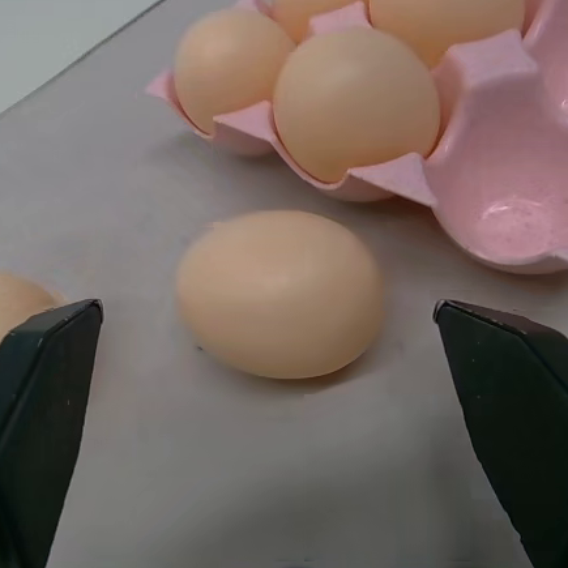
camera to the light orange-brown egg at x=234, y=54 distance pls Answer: 13.9 centimeters
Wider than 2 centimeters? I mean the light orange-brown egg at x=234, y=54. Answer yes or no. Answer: yes
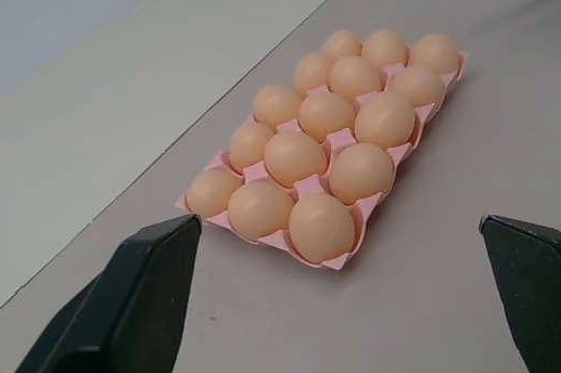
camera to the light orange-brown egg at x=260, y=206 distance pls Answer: 26.0 centimeters
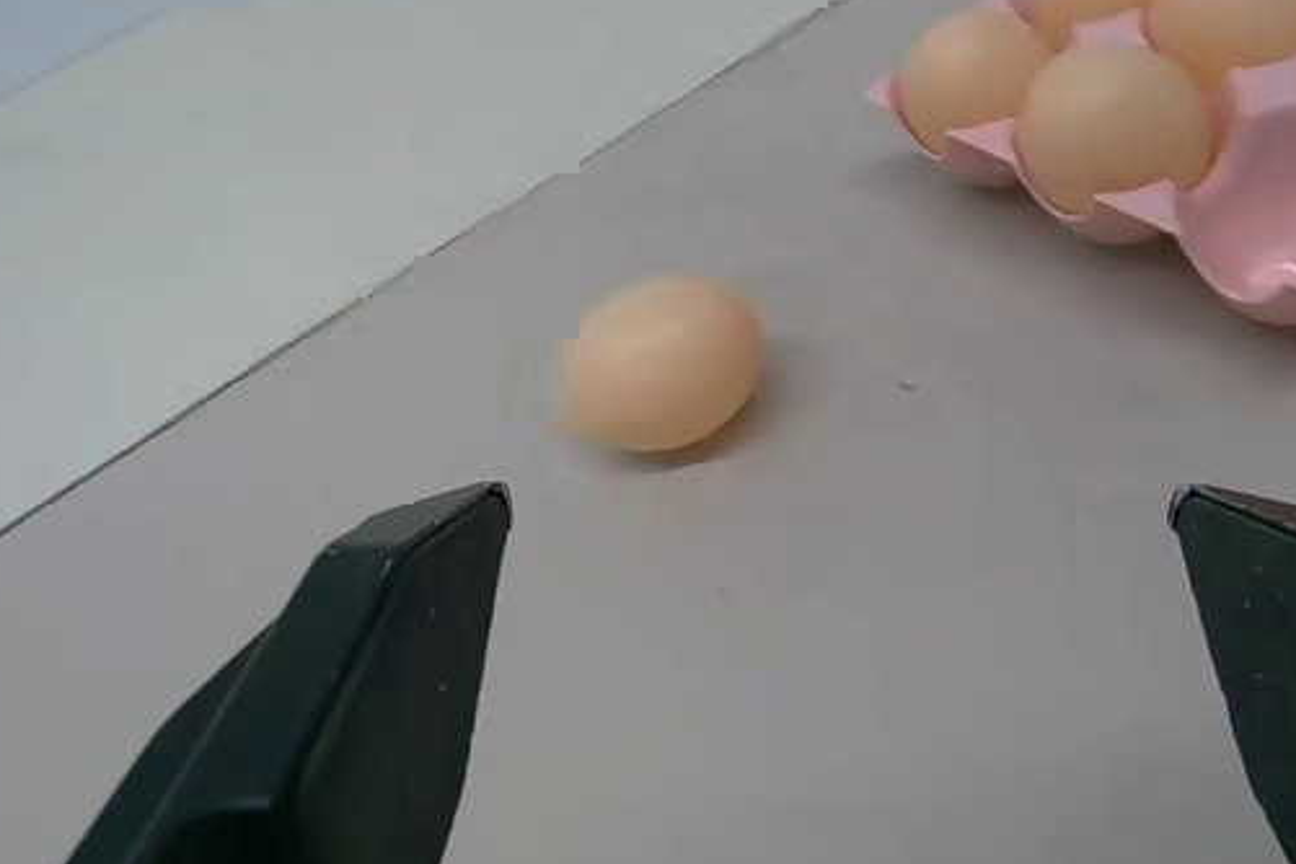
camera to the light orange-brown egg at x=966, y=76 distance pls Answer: 23.9 centimeters
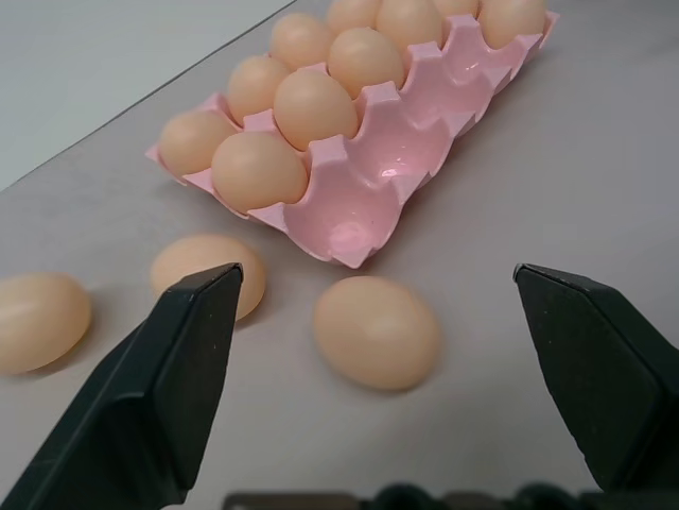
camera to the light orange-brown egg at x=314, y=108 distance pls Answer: 19.3 centimeters
